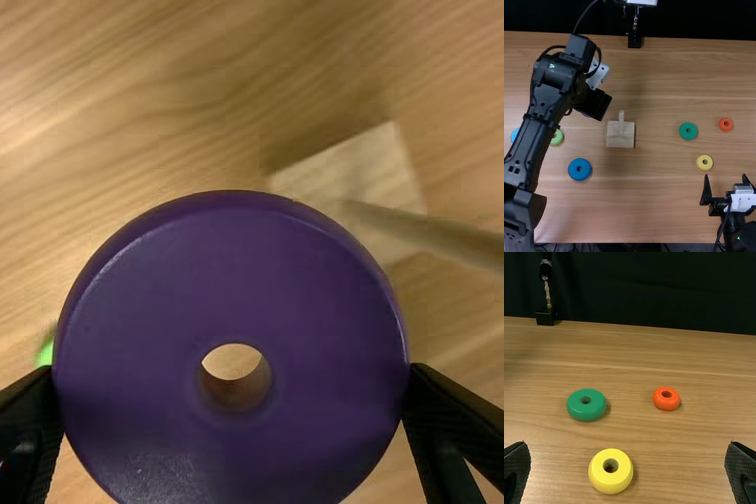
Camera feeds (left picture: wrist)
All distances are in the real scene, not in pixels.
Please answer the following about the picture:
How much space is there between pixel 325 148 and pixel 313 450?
214 millimetres

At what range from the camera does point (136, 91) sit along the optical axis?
245 mm

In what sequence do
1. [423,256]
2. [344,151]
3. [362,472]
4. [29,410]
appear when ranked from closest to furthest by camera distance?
[29,410], [362,472], [344,151], [423,256]

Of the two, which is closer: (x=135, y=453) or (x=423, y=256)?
(x=135, y=453)

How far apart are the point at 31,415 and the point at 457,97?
0.970 ft

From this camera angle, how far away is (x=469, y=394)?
74 mm

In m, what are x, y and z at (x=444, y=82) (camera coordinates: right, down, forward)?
(0.124, -0.109, 0.269)

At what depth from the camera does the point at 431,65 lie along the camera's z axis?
0.872ft

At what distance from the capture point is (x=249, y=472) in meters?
0.085

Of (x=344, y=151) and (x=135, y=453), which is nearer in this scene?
(x=135, y=453)

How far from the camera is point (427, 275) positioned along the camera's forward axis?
11.62 inches

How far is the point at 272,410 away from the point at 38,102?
238 millimetres

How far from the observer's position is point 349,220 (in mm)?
260

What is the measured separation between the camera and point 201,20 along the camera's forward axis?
0.793 feet

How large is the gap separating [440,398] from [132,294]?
0.058 m

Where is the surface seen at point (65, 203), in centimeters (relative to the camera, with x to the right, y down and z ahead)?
(-11.8, -3.1, 25.2)

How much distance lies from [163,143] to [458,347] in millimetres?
255

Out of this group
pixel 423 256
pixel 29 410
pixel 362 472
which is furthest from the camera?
pixel 423 256

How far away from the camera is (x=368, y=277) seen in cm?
8.1

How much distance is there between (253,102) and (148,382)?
213 mm

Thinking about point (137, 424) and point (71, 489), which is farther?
point (71, 489)

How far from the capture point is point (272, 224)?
78mm

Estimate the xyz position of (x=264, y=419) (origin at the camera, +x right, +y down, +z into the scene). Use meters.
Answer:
(0.002, 0.034, 0.084)
